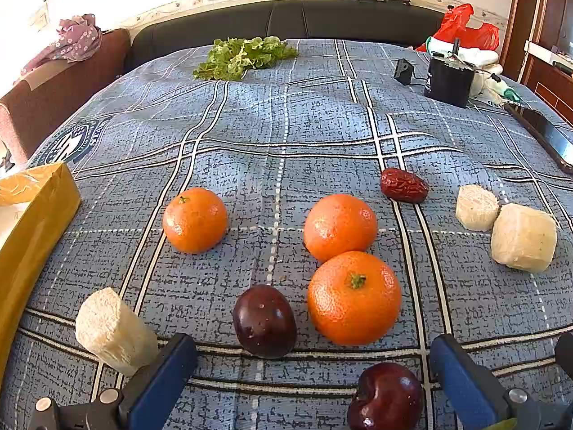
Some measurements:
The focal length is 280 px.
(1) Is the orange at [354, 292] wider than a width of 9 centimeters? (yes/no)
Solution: no
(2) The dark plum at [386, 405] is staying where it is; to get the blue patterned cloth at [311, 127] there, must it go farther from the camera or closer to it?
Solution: closer
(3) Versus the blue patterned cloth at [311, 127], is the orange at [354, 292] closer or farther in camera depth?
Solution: closer
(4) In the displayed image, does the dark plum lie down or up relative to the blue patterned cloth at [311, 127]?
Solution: down
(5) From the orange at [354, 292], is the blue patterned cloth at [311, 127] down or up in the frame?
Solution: up
